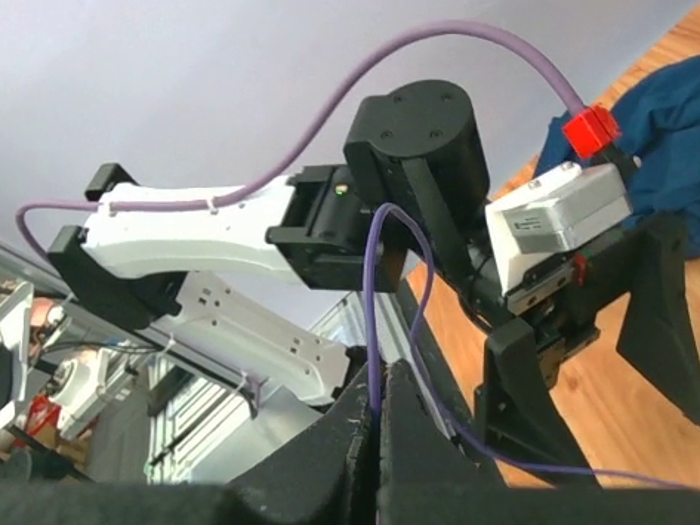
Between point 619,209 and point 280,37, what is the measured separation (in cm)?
63.4

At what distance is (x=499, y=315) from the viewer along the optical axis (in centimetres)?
33.4

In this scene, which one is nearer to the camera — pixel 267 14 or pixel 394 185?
pixel 394 185

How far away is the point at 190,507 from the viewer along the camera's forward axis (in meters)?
0.033

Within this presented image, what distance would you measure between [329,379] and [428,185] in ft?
1.249

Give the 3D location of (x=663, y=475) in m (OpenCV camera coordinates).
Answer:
(0.273, 0.185, 0.521)

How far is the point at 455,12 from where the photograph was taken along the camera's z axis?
82.6cm

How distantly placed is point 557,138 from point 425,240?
560mm

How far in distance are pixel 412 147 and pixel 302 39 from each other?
1.805ft

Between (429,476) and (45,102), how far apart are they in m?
0.848

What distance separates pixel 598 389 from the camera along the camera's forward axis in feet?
2.014

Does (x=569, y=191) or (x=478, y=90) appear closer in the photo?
(x=569, y=191)

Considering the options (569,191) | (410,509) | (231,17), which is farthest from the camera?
(231,17)

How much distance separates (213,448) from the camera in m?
1.085

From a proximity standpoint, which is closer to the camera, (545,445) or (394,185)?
(545,445)

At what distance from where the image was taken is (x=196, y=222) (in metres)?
0.470

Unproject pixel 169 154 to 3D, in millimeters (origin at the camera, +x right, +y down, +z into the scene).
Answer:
(-234, -141, 864)

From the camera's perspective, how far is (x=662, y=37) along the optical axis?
0.831m

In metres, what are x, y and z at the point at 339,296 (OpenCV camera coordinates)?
(-0.014, 0.056, 1.033)

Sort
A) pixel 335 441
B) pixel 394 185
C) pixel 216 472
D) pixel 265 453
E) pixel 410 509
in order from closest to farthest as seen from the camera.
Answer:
pixel 410 509, pixel 335 441, pixel 394 185, pixel 265 453, pixel 216 472

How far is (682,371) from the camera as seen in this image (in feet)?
1.088

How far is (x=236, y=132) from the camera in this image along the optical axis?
33.95 inches

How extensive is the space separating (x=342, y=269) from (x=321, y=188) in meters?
0.060
